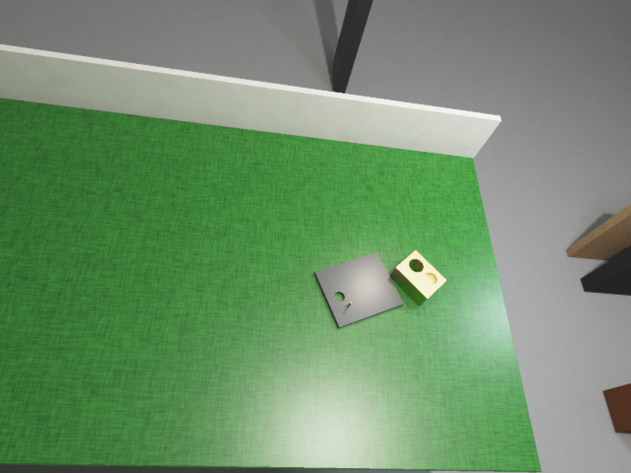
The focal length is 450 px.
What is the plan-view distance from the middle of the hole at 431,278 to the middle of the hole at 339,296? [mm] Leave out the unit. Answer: 237
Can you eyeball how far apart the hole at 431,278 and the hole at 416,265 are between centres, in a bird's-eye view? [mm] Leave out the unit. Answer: 49
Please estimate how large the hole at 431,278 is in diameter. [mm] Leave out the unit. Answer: 34
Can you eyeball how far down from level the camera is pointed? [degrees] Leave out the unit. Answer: 59
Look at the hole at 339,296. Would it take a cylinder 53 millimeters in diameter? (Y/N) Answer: N
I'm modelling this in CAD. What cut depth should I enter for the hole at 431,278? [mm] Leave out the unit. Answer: 11
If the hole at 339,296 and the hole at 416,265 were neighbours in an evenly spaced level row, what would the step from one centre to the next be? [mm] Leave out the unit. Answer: 212
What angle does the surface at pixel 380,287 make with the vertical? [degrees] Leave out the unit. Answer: 90
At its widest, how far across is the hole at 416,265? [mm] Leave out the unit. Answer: 41
